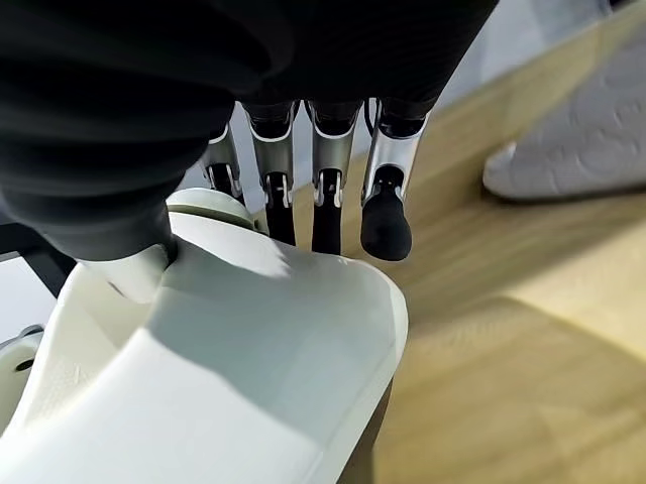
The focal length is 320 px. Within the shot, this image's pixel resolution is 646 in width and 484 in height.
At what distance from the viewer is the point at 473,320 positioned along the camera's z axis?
14.6 cm

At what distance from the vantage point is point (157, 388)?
0.263ft

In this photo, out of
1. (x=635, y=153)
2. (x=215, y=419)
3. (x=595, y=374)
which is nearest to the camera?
(x=215, y=419)

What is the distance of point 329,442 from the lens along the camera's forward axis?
3.25 inches

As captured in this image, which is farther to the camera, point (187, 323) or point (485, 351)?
point (485, 351)

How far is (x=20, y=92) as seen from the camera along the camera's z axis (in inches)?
1.58

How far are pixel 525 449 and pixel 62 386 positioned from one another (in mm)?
143

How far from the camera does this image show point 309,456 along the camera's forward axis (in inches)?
3.14

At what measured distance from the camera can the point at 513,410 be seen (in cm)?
11.0

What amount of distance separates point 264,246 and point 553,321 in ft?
0.39

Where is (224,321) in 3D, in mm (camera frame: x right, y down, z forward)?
(-23, 18, 89)

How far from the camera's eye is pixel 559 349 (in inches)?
4.70

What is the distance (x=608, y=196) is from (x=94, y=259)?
0.787 feet

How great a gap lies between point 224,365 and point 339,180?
9.9cm

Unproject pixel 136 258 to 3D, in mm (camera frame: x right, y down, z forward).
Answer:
(-45, 0, 84)

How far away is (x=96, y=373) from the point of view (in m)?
0.10

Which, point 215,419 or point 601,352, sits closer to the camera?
point 215,419

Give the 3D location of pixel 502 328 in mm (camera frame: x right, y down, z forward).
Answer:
(83, 30, 137)

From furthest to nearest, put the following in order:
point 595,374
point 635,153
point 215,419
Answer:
point 635,153, point 595,374, point 215,419

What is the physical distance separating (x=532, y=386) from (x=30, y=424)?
0.16 m

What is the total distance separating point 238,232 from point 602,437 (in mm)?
128

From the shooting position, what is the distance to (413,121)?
109 mm

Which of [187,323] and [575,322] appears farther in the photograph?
[575,322]
